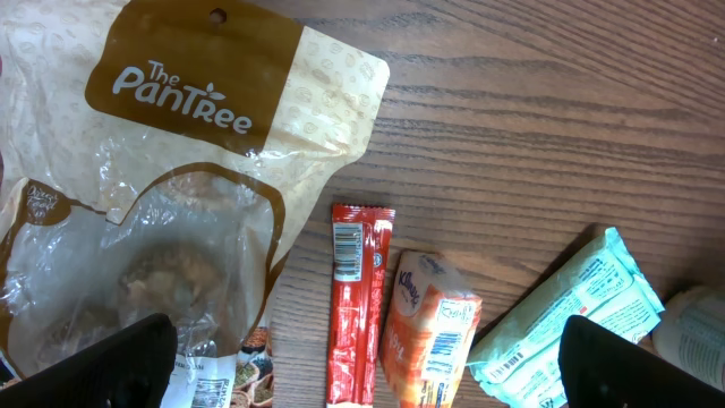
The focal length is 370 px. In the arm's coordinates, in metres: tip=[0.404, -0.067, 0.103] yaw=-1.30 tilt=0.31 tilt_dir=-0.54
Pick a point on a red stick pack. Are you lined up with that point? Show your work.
Red stick pack: pixel (360, 222)
Where the gripper would land: (315, 219)
Gap right in the picture ≈ 0.023 m
Gap up in the picture ≈ -0.001 m
Picture right, in the arm's axes = (cos(yaw), sin(yaw)) = (cos(-1.30), sin(-1.30)) = (0.267, -0.964)
Picture up, in the arm's axes = (-sin(yaw), cos(yaw)) = (0.964, 0.267)
Move = gap right * picture right + gap up * picture up = 0.023 * (0.267, -0.964) + (-0.001) * (0.964, 0.267) = (0.005, -0.022) m
Goal = tip + move = (0.404, -0.067) + (0.005, -0.022) = (0.409, -0.089) m
Length of the move = sqrt(0.005^2 + (-0.022)^2) = 0.023 m
Lined up (within 0.02 m)? 0.023 >= 0.02, so no
